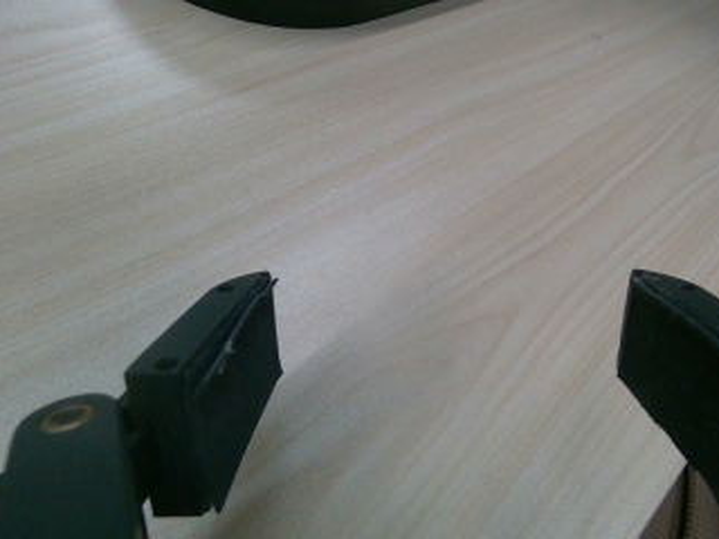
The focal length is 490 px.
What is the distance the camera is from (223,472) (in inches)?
2.99

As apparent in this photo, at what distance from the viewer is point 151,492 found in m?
0.070

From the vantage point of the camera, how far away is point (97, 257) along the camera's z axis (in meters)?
0.139

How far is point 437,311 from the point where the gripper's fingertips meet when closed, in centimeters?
4.1

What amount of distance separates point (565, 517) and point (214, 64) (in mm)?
188

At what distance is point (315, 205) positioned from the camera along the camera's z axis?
0.531 feet

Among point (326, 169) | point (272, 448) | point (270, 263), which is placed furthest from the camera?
point (326, 169)

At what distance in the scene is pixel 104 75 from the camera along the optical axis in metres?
0.169

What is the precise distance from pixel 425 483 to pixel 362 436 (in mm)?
21

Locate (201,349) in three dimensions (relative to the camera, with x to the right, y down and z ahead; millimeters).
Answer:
(-23, 12, 72)

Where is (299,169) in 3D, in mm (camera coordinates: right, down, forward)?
(-20, -34, 167)

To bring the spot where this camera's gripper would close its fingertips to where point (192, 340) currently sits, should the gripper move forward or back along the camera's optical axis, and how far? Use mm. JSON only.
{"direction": "back", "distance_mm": 38}

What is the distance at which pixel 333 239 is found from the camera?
0.157 metres

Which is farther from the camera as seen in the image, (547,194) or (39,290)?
(547,194)

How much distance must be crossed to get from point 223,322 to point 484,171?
0.134 metres

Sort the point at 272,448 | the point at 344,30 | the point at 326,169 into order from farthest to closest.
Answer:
the point at 344,30 > the point at 326,169 > the point at 272,448

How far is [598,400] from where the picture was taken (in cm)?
14.8

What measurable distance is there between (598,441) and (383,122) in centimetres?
13.3

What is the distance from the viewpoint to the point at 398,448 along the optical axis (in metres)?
0.130

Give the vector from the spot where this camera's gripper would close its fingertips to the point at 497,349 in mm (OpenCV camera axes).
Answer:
(24, 17, 37)

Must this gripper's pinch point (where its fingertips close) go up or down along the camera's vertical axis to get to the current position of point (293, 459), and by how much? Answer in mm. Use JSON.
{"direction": "down", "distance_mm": 40}

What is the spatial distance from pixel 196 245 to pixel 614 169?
0.559 ft

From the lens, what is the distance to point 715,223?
0.652 feet

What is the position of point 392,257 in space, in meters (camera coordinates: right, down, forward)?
(0.011, -0.004, 0.158)

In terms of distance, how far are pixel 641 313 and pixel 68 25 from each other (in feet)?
0.654

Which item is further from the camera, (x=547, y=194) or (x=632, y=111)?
(x=632, y=111)

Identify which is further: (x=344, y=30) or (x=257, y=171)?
(x=344, y=30)
